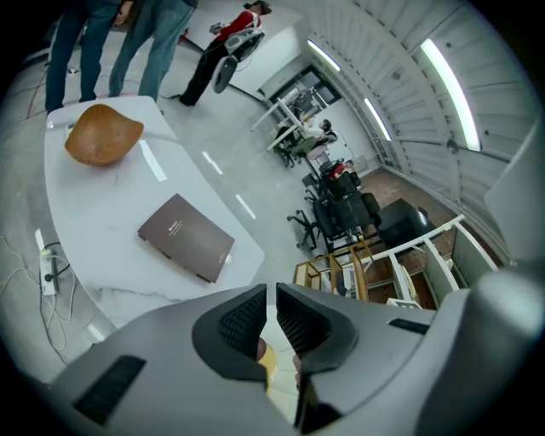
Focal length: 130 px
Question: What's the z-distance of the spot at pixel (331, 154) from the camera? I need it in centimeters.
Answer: 484.1cm

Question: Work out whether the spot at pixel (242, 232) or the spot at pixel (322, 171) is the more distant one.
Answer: the spot at pixel (322, 171)

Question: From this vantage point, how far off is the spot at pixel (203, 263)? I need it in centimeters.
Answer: 33.1cm

